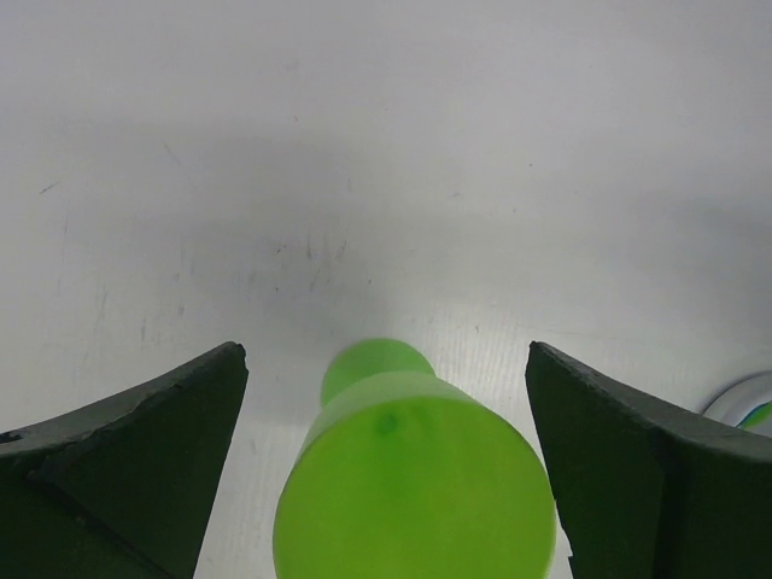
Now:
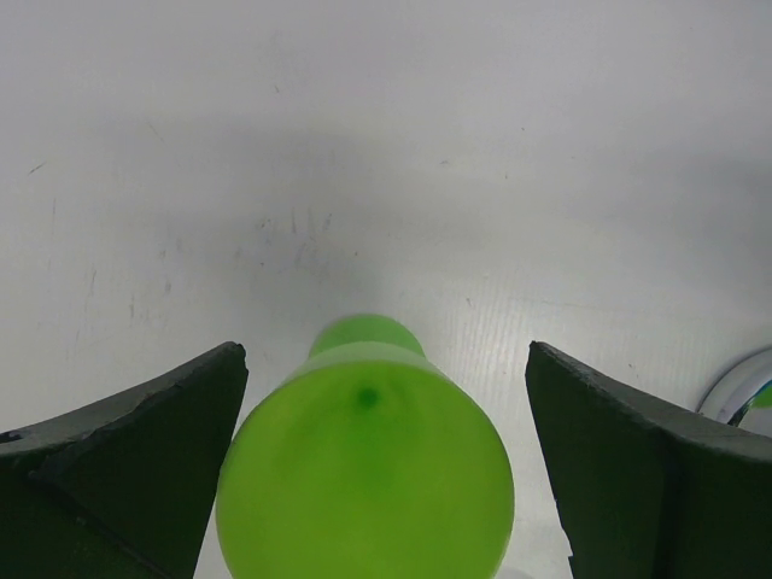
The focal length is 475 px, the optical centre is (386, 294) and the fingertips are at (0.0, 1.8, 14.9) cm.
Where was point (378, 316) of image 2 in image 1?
[392, 342]
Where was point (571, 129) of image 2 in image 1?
[576, 168]
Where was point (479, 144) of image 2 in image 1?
[489, 177]
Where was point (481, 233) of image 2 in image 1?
[491, 263]
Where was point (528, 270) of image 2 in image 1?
[534, 300]
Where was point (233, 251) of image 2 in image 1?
[247, 275]
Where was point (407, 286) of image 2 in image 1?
[418, 314]
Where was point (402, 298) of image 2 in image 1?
[413, 326]
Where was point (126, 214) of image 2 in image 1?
[138, 234]
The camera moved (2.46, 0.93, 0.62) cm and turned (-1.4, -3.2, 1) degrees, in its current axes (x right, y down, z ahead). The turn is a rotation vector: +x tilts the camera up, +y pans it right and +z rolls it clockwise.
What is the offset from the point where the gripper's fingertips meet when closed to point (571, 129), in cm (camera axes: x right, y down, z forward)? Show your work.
Match in image 1: (576, 168)
Lens distortion: small
Without the rotation = (576, 168) rotated by (1.4, 3.2, -1) degrees = (607, 149)
Parallax in x = 607 − 571 = 36 px
Pixels from centre = 607 − 386 = 221 px
Depth = (focal length × move right − pixels from centre × move ahead) ÷ parallax = (475 × 2.46 − 221 × 0.62) ÷ 36 = (1168.5 − 137.02) ÷ 36 = 1031.48 ÷ 36 = 28.7 cm
Right of the camera = (x − centre x) × depth ÷ focal length = (571 − 386) × 28.7 ÷ 475 = 11.2 cm
Down from the camera = (y − centre y) × depth ÷ focal length = (129 − 294) × 28.7 ÷ 475 = -10.0 cm
Offset = (right, down, depth) − fingertips = (11.2, -10.0, 28.7) − (0.0, 1.8, 14.9) = (11.2, -11.8, 13.8) cm
Between the fingers? no
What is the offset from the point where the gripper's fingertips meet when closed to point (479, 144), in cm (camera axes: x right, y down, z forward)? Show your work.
Match in image 1: (489, 177)
Lens distortion: small
Without the rotation = (489, 177) rotated by (1.4, 3.2, -1) degrees = (516, 161)
Parallax in x = 516 − 479 = 37 px
Pixels from centre = 516 − 386 = 130 px
Depth = (focal length × move right − pixels from centre × move ahead) ÷ parallax = (475 × 2.46 − 130 × 0.62) ÷ 37 = (1168.5 − 80.6) ÷ 37 = 1087.9 ÷ 37 = 29.4 cm
Right of the camera = (x − centre x) × depth ÷ focal length = (479 − 386) × 29.4 ÷ 475 = 5.8 cm
Down from the camera = (y − centre y) × depth ÷ focal length = (144 − 294) × 29.4 ÷ 475 = -9.3 cm
Offset = (right, down, depth) − fingertips = (5.8, -9.3, 29.4) − (0.0, 1.8, 14.9) = (5.8, -11.1, 14.5) cm
Between the fingers? no
